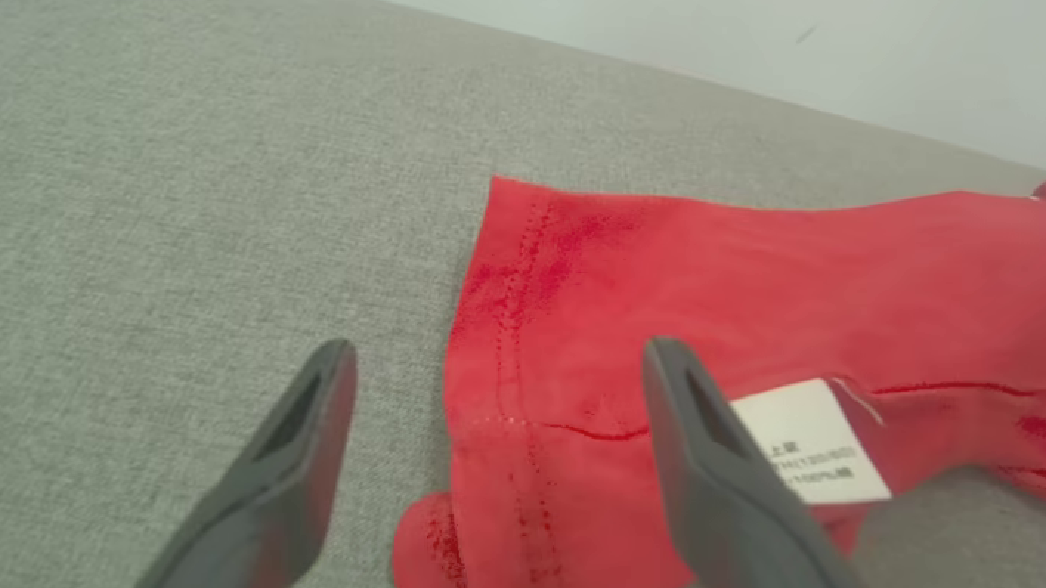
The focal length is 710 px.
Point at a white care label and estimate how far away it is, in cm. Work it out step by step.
Position in the image: (794, 420)
Endpoints: (777, 389), (841, 503)
Span in the image = sqrt((841 - 777)^2 + (503 - 389)^2) = 131 px
Real span ≈ 2.7 cm
Distance = focal length * real span / span in the image = 710 * 2.7 / 131 = 14.6 cm
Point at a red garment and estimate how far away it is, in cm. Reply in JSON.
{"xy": [1017, 316], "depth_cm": 18.2}
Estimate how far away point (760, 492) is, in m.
0.078
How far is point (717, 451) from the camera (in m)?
0.085
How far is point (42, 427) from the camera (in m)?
0.156
